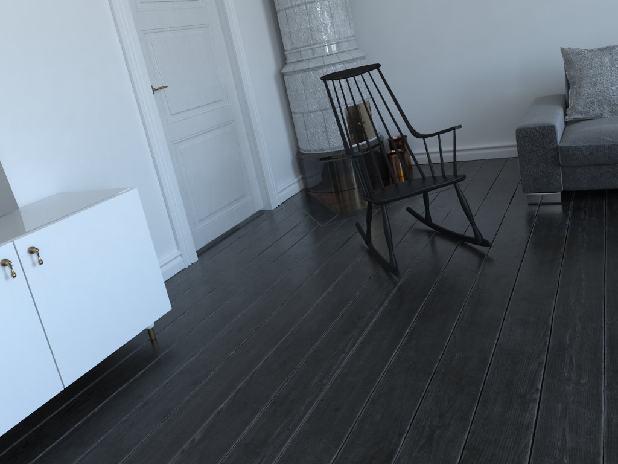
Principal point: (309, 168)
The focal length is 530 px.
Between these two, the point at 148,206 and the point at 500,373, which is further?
the point at 148,206

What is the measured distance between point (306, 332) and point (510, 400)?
0.91 meters

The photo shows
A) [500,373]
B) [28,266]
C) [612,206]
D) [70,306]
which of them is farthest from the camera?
[612,206]

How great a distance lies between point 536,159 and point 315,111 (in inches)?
69.6

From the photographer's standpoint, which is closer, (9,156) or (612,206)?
(9,156)

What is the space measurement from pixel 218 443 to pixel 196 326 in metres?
0.88

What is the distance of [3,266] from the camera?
1.86 m

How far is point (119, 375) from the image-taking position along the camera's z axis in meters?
2.28

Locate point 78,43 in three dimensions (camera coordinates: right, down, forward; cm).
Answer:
(-123, -67, 284)

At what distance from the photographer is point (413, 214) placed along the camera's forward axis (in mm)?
3292

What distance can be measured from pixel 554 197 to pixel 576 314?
1.25m

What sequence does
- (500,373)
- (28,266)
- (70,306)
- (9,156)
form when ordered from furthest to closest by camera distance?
(9,156), (70,306), (28,266), (500,373)

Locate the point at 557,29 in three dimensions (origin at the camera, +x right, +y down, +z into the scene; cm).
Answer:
(181, -101, 388)

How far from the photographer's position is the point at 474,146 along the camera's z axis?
440 cm

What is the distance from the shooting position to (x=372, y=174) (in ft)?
14.4

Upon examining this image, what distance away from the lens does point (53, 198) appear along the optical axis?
7868 mm

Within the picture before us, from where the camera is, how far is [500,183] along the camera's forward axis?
3.72 meters

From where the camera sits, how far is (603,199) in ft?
10.0

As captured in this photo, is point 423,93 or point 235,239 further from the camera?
point 423,93

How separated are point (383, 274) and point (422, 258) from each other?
242 mm

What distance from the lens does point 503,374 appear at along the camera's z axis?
69.9 inches

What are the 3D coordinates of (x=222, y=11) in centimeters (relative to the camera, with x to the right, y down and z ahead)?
(-64, -116, 393)

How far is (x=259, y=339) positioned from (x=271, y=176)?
2.06 m
